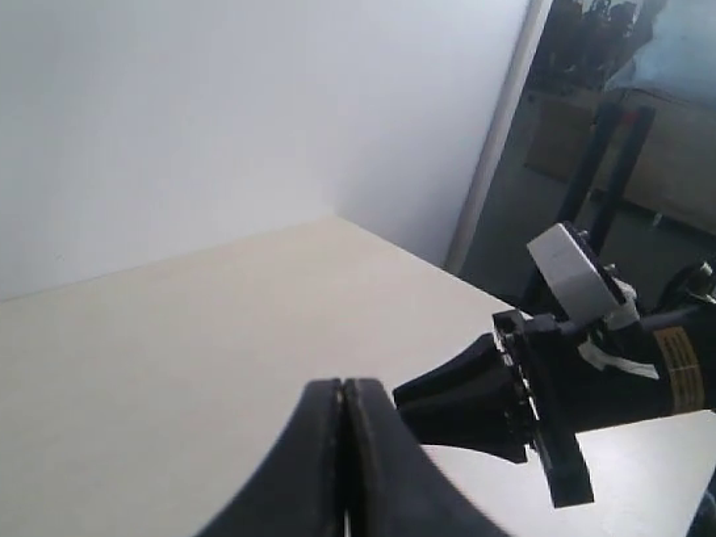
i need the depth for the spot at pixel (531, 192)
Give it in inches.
about 144.3 inches

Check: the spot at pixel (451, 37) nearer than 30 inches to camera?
no

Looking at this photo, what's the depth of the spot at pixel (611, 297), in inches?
about 12.1 inches

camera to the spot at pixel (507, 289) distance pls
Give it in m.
about 2.833 metres

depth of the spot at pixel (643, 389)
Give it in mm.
about 340 millimetres

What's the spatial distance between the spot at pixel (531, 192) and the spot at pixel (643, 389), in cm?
about 346.1 centimetres

